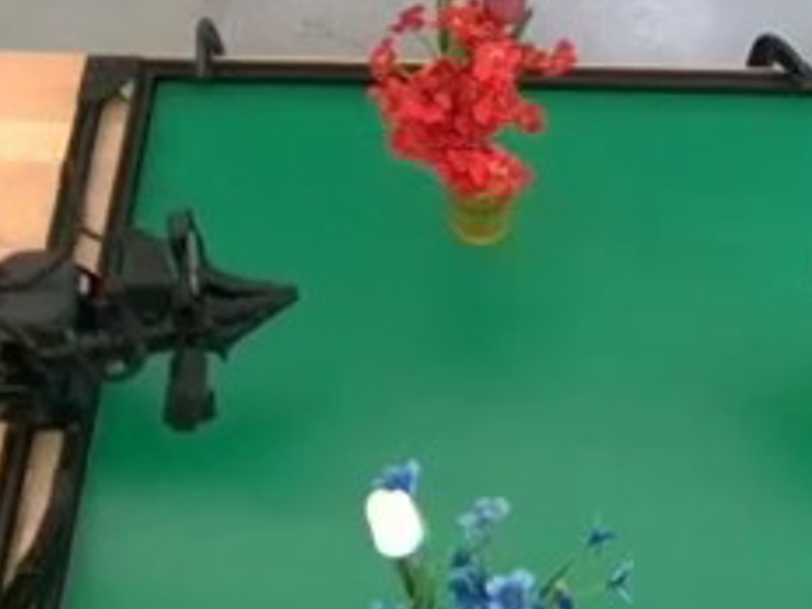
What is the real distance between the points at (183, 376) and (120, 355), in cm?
7.9
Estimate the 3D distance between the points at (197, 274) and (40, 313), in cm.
14.9
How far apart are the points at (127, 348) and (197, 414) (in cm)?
8.3
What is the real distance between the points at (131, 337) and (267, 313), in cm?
10.7
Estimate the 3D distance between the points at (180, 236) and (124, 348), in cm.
10.2
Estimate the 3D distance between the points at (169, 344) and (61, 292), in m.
0.110
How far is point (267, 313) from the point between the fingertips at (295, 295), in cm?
2.7
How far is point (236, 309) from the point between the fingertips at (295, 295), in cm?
5.1
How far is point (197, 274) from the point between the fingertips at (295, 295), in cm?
8.3
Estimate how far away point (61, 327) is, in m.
0.828
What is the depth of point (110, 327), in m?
0.868
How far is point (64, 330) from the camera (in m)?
0.835
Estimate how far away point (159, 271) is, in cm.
84.0
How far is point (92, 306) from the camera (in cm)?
88.1
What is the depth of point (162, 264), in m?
0.845
